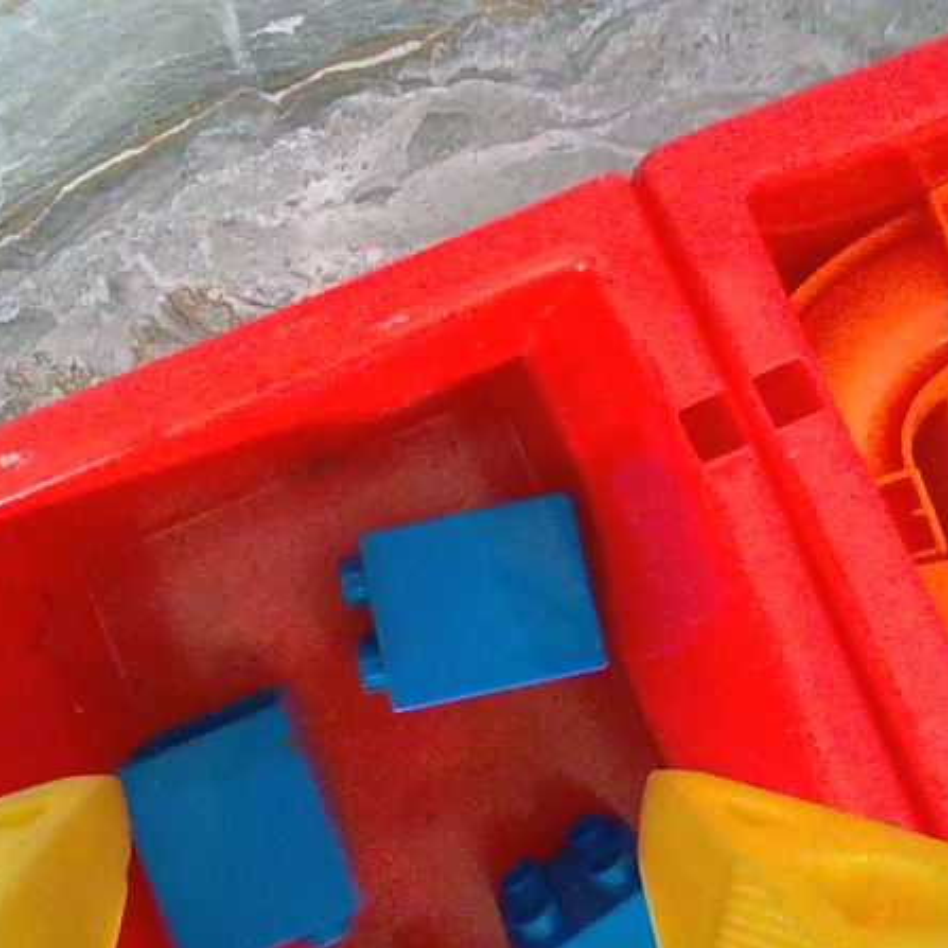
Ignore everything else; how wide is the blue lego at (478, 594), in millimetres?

38

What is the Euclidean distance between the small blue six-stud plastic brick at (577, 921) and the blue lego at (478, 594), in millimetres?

60

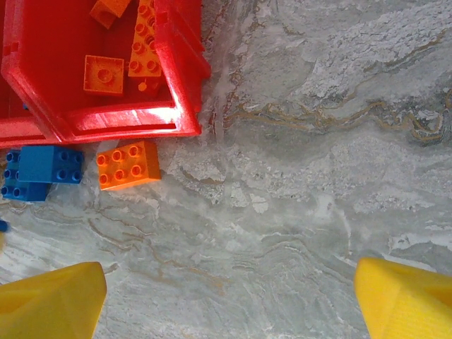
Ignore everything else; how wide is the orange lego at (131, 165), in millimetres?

34

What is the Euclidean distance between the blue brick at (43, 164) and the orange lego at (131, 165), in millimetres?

80

